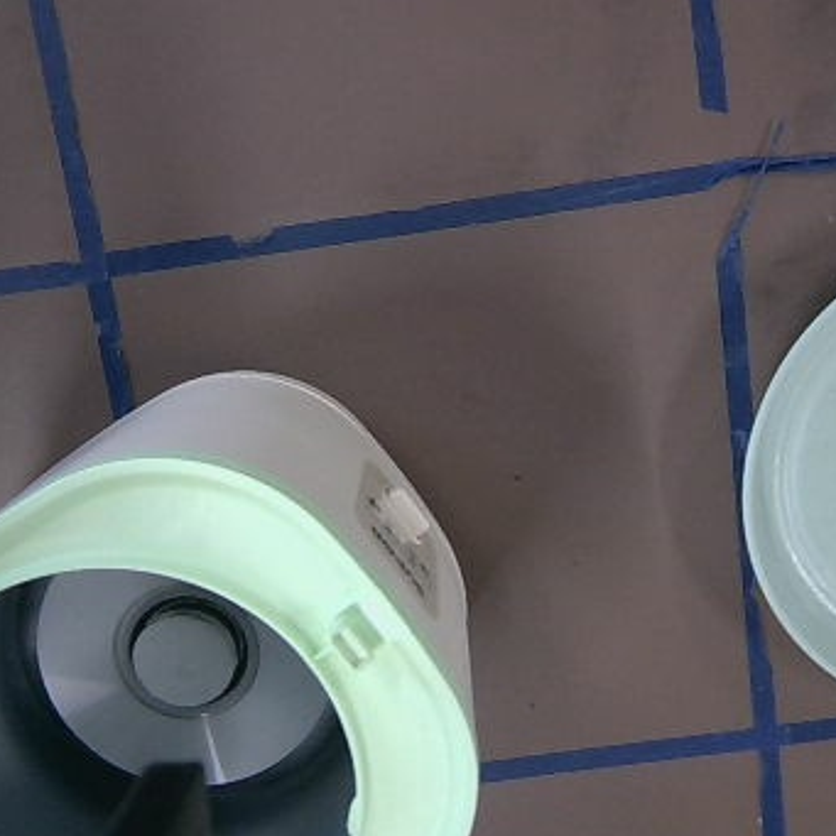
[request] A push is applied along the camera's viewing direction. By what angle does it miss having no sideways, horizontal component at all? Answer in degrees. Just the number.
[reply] 15
